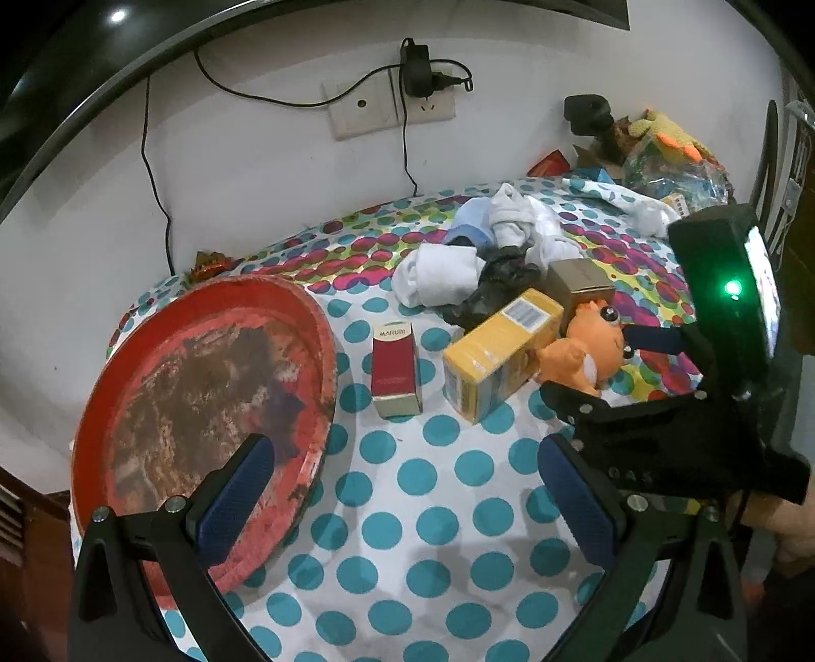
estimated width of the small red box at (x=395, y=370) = 1.2 in
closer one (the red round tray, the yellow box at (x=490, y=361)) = The yellow box
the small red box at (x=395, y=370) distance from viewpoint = 8.0 in
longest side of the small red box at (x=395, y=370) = 2.6 in
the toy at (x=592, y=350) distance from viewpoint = 7.1 in
